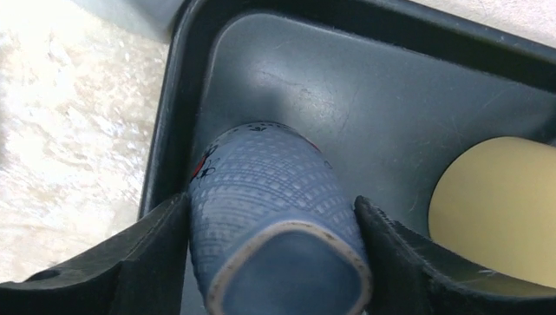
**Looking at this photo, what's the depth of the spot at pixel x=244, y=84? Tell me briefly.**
Close to 17.3 centimetres.

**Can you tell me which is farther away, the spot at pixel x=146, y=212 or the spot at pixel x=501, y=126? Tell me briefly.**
The spot at pixel x=501, y=126 is the farther one.

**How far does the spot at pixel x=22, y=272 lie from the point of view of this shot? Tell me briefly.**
18.0 centimetres.

